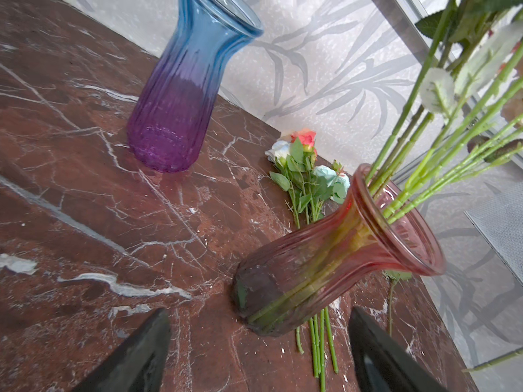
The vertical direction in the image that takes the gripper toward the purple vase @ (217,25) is up.
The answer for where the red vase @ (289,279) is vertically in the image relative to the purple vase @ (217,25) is down.
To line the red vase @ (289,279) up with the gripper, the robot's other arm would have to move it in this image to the left.
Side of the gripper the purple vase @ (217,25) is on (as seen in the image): left
